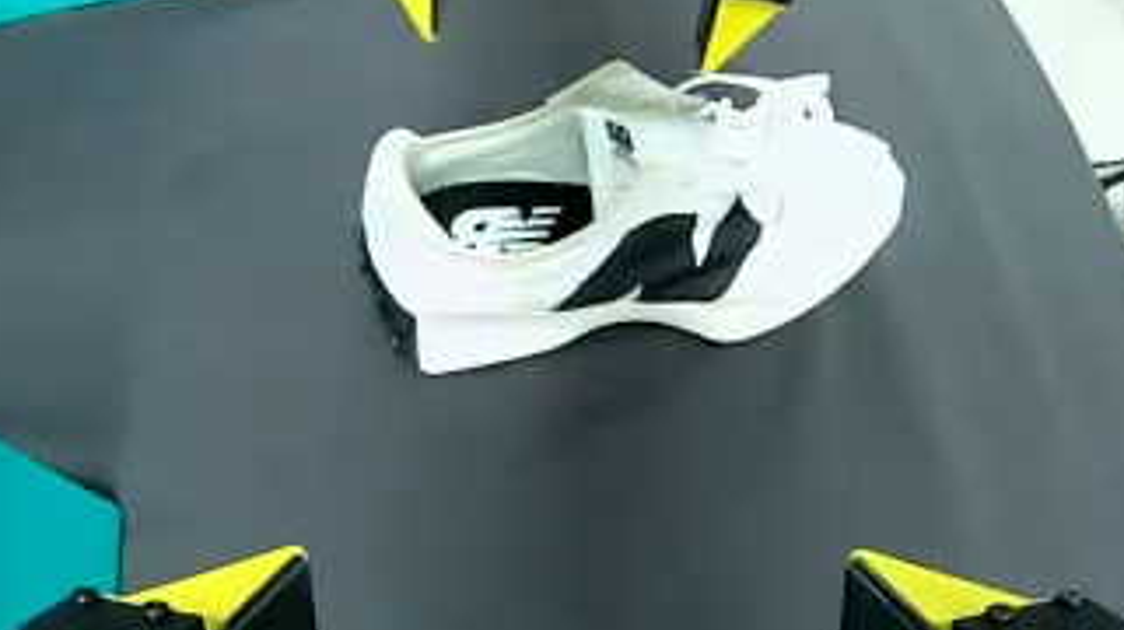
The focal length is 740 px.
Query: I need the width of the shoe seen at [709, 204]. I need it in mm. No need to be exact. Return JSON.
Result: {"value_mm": 124}
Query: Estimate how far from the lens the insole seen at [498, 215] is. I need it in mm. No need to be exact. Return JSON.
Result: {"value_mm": 357}
